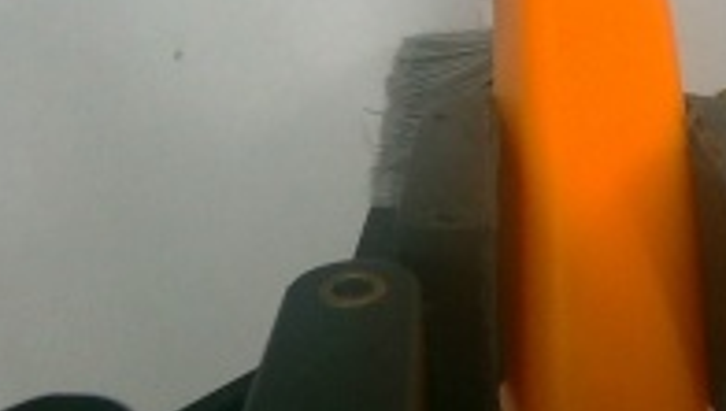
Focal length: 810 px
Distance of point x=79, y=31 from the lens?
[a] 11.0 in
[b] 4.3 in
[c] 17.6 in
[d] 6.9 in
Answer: d
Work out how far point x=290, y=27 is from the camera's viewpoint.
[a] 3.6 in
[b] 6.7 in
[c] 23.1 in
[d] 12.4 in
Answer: b
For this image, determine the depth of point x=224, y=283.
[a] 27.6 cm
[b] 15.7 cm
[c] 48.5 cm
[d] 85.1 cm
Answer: b
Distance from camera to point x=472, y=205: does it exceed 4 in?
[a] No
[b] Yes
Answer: a
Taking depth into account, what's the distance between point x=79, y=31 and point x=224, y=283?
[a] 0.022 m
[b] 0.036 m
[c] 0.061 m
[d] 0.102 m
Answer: c
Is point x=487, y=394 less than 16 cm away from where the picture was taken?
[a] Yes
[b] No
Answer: a
